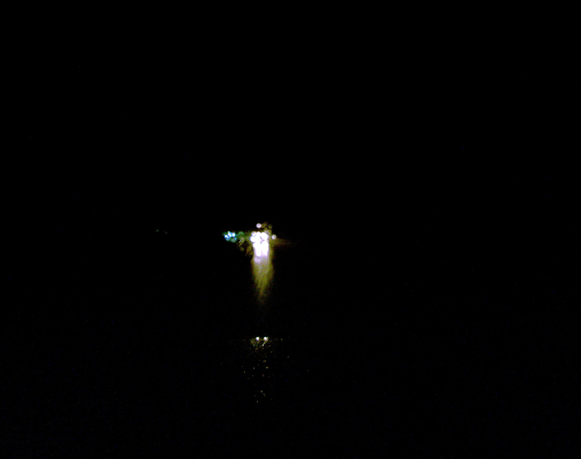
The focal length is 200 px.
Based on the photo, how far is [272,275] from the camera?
309 inches

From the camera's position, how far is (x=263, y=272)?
8347mm

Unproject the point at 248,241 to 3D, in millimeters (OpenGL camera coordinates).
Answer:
(-6837, -1608, -32459)

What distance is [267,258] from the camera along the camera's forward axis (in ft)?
40.9

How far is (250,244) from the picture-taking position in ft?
86.5

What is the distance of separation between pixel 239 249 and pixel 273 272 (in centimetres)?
905

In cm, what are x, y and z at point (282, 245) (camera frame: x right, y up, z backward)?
(-98, -148, -2200)

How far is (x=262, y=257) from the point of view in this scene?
42.4 ft

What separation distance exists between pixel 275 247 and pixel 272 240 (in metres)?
12.1

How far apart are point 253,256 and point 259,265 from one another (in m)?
3.49

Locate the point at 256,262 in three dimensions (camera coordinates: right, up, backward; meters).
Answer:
(-1.92, -1.67, -11.24)

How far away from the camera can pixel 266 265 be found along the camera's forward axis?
32.8ft

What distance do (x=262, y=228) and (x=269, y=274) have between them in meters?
49.9

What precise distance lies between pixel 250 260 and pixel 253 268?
2818mm

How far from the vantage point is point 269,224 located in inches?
2038

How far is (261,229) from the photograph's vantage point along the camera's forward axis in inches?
2208

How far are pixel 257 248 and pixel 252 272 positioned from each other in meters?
12.1

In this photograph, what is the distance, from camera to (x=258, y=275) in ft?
25.4
